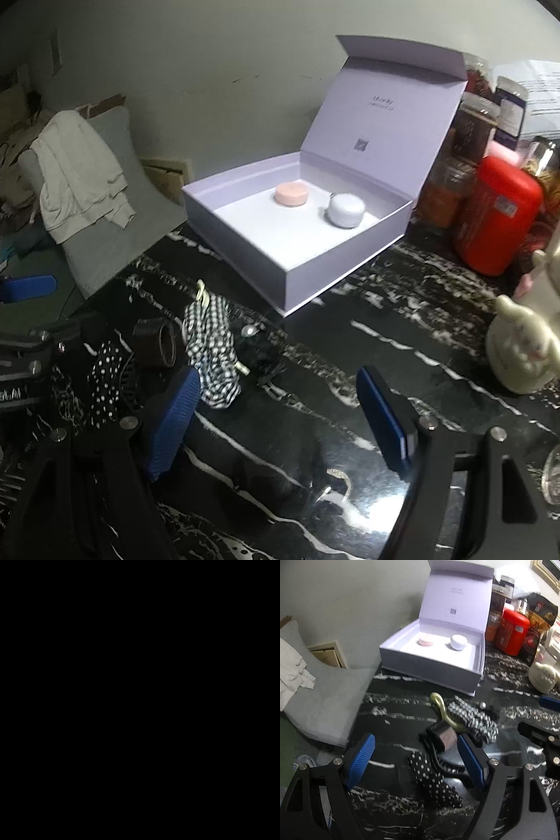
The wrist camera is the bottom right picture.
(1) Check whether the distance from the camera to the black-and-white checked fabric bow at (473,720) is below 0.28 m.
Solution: Yep
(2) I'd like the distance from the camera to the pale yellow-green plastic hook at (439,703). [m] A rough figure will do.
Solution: I'd estimate 0.23 m.
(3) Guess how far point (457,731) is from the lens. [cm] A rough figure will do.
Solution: Depth: 20 cm.
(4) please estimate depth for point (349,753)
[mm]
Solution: Point (349,753) sits about 79 mm away.
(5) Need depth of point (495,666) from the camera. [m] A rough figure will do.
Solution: It's about 0.33 m away.
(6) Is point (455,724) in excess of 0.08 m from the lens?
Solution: Yep
